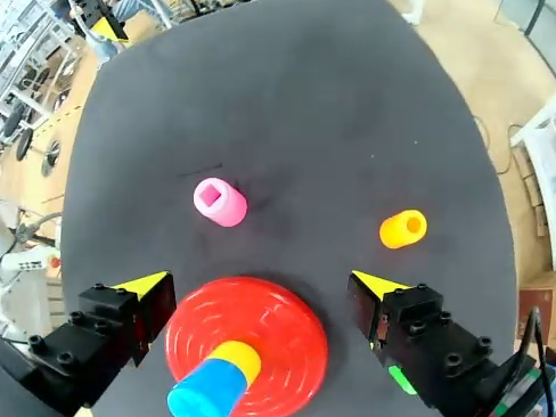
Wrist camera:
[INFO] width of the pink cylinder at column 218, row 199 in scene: 33 millimeters
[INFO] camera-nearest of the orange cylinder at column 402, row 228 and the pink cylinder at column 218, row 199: the orange cylinder
